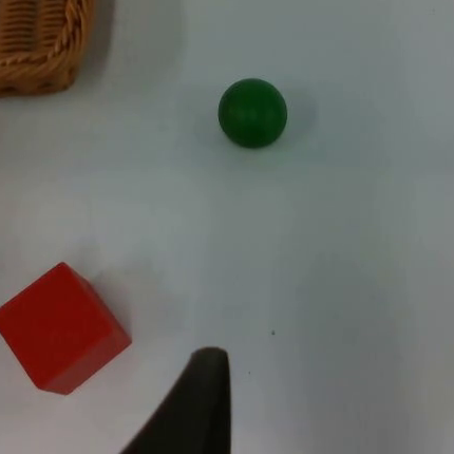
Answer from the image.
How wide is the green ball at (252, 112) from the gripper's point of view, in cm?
~4.4 cm

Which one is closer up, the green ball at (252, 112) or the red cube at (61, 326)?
The red cube

